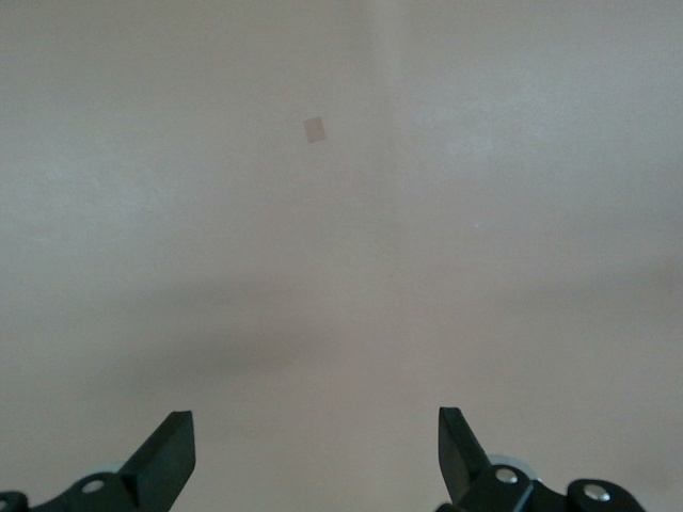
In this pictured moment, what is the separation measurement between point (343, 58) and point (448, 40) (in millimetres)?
133

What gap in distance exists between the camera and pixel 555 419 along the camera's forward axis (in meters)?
0.592

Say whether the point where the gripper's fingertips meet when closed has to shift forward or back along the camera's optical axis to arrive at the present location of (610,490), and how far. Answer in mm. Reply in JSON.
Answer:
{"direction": "back", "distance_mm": 71}

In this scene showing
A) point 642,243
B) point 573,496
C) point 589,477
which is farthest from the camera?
point 589,477

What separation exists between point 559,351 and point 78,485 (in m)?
0.602

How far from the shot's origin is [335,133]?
527 mm

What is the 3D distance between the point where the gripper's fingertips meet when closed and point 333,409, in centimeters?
44.9

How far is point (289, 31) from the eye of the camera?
1.661 feet

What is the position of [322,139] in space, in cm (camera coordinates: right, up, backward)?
(-2.8, 15.5, -52.8)

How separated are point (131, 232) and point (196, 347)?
17.8cm

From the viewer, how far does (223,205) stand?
54.1 centimetres

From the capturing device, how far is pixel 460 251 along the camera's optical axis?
1.812ft

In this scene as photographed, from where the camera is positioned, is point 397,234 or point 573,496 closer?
point 573,496

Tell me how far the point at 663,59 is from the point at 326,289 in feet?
1.692

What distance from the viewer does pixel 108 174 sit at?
1.747ft

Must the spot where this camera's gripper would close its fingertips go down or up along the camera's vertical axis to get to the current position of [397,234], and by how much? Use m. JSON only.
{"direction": "up", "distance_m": 0.097}

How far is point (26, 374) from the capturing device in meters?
0.575

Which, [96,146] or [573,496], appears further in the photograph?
[96,146]

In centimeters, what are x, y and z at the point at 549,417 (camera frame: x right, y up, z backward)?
(29.4, -22.6, -59.2)

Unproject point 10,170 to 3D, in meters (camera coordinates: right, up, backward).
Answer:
(-0.433, 0.117, -0.530)

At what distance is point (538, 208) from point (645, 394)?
316 mm

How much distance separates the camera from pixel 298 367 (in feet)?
1.895

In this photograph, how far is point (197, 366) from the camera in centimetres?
57.6

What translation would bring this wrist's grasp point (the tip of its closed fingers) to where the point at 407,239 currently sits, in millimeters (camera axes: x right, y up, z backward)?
(93, 90, -385)

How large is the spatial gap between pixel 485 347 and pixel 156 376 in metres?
0.462

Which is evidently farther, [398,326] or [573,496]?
[398,326]

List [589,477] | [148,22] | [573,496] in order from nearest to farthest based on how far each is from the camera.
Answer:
[573,496], [148,22], [589,477]
